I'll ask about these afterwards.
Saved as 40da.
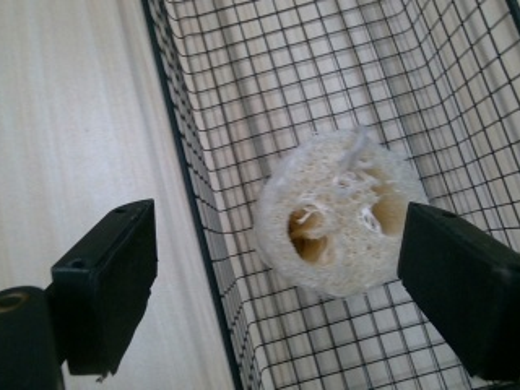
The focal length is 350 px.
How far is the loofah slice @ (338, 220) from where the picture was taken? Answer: 132 millimeters
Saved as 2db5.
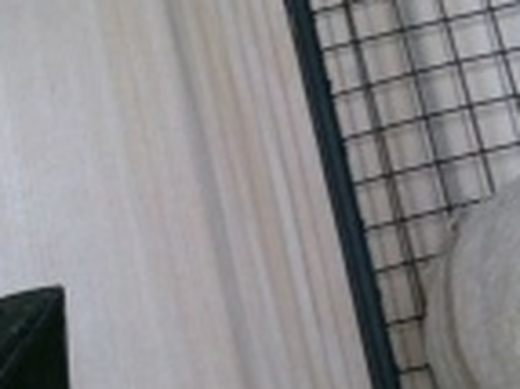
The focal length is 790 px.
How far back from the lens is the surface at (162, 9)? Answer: 239 millimeters
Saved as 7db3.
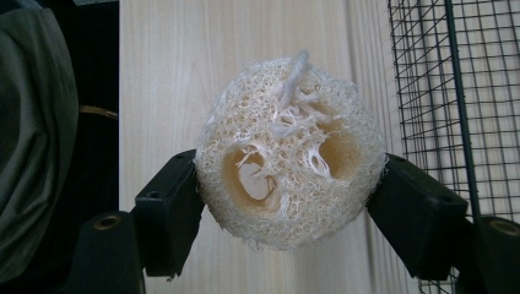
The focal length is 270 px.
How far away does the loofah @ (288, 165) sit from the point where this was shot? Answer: 71 millimeters
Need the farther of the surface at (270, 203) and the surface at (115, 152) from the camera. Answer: the surface at (115, 152)
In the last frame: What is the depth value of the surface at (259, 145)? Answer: 70 millimeters
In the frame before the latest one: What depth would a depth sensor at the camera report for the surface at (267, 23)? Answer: 235 millimeters
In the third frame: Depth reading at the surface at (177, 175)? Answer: 75 millimeters
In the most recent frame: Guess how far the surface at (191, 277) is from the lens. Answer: 221 millimeters
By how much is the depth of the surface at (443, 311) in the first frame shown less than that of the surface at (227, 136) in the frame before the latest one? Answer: 147 millimeters
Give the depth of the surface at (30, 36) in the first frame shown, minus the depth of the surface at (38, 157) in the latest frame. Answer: -59 millimeters
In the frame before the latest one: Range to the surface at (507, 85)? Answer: 225 millimeters
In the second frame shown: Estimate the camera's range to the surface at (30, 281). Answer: 222 millimeters
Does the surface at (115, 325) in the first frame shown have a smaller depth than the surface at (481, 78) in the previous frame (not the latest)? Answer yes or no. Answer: yes
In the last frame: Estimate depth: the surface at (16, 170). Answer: 281 millimeters
